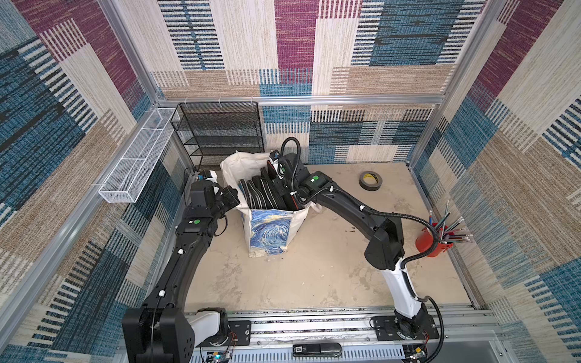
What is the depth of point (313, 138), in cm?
114.6
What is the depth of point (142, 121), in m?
0.856
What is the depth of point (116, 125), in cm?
74.4
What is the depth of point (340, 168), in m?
1.215
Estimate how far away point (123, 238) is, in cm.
76.9
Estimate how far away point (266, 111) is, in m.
1.024
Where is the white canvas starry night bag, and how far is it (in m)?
(267, 233), 0.816 m
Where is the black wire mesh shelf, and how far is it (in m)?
(211, 132), 1.102 m
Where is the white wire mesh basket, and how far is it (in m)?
(125, 183), 0.715 m
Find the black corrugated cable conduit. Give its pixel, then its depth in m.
(283, 149), 0.744 m
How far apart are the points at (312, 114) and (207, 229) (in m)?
0.708
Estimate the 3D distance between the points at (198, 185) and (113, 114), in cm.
41.7
